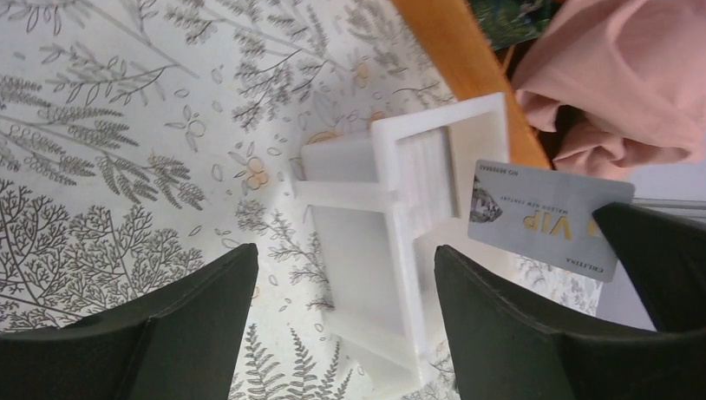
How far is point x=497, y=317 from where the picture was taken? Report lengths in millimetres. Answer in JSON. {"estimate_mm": 87}
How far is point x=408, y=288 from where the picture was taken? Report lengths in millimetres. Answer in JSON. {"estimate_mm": 183}
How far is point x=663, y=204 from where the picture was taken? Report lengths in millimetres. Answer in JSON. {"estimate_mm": 770}
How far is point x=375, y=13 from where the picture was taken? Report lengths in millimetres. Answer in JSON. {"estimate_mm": 266}
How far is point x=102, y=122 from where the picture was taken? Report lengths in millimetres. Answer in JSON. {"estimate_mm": 159}
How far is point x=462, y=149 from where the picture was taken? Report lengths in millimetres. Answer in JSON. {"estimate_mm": 216}
